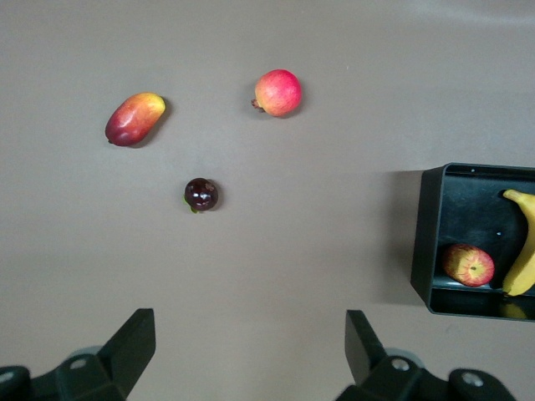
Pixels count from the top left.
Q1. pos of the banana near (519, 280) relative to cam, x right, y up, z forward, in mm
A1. (442, -135, 569)

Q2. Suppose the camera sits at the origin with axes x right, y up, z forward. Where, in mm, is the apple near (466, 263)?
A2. (329, -100, 537)

